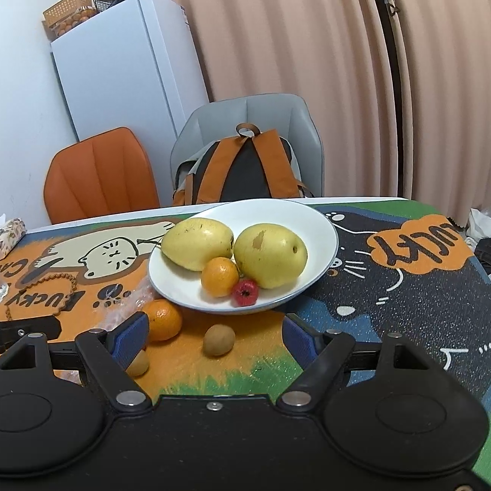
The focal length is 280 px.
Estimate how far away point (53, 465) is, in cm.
3.2
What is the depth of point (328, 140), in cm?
130.7
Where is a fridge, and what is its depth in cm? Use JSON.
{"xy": [127, 67], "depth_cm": 90.8}
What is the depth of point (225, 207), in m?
0.382
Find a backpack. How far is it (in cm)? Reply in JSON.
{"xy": [234, 167], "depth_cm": 70.6}
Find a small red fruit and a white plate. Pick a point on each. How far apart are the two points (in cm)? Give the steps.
Small red fruit: at (244, 292), depth ~ 25.5 cm
White plate: at (179, 285), depth ~ 29.7 cm
Difference in the image plane ~ 6.4 cm
Depth difference = 29.7 - 25.5 = 4.2 cm
Straight-line distance = sqrt(difference in the image plane**2 + depth difference**2) = sqrt(6.4**2 + 4.2**2) = 7.7 cm
